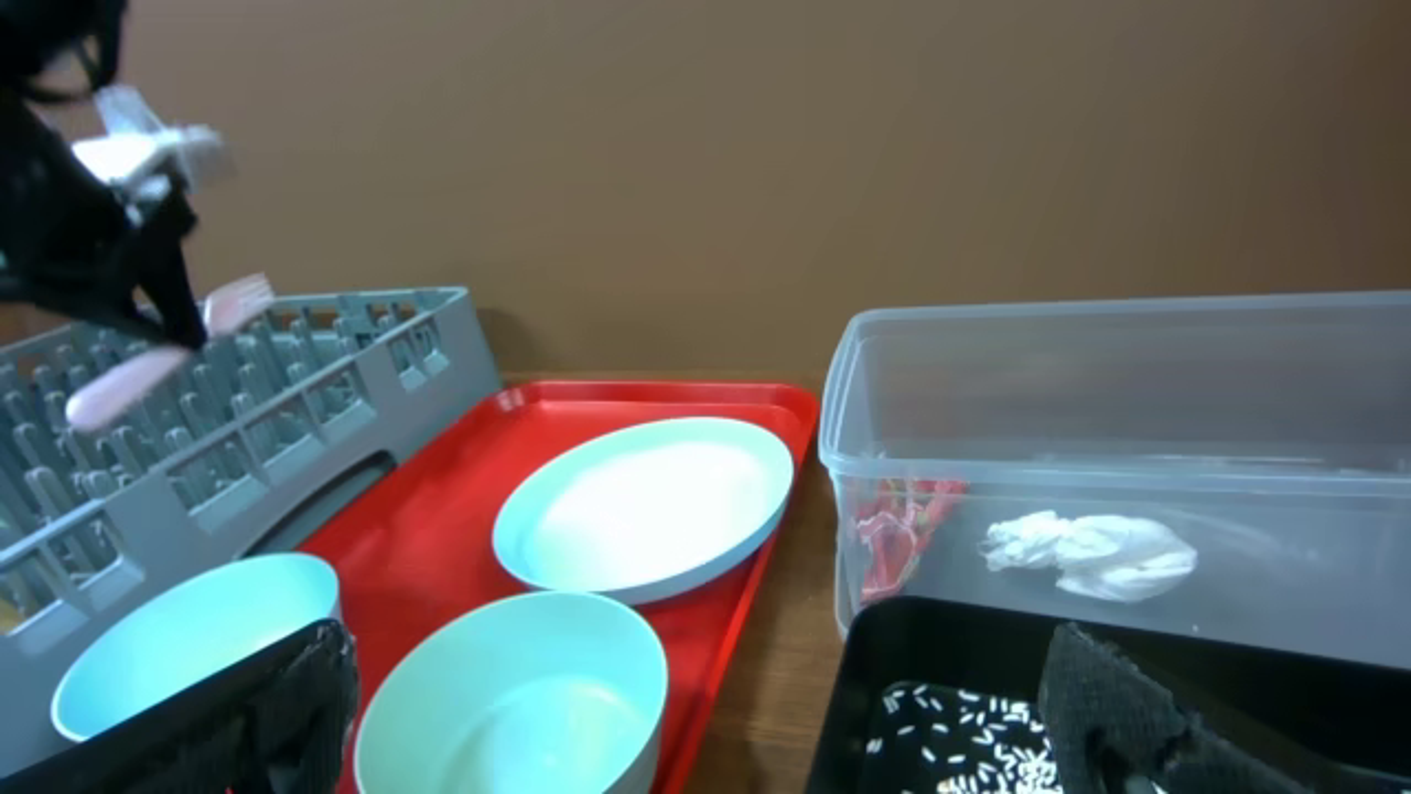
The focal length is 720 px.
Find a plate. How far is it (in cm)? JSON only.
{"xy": [649, 508], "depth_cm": 46.1}
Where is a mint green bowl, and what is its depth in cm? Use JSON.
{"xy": [516, 706], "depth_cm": 31.8}
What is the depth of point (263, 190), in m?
0.702
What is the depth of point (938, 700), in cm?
30.1
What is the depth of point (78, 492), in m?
0.589
